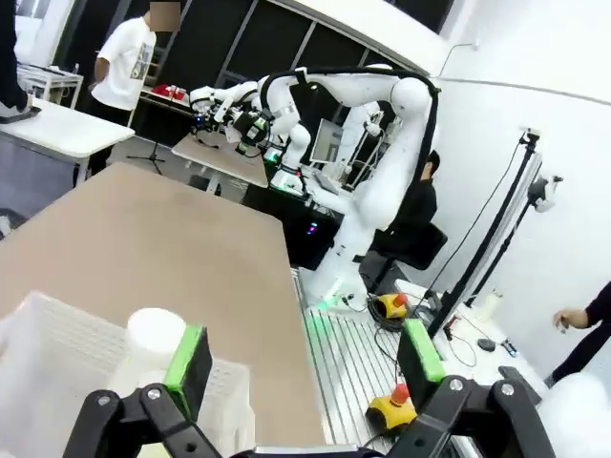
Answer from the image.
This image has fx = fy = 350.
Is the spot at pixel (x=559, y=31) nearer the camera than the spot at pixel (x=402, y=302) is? No
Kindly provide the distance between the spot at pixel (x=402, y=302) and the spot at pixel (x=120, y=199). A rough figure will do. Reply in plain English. Close to 3 ft.
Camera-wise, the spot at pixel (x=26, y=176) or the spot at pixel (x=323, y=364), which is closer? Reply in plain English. I'd say the spot at pixel (x=323, y=364).
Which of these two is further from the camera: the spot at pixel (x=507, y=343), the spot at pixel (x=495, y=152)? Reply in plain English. The spot at pixel (x=495, y=152) lies farther out.
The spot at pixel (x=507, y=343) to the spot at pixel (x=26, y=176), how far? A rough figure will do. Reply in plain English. approx 11 ft
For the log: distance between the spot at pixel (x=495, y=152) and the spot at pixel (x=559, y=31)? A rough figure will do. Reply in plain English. Looks like 5 ft.
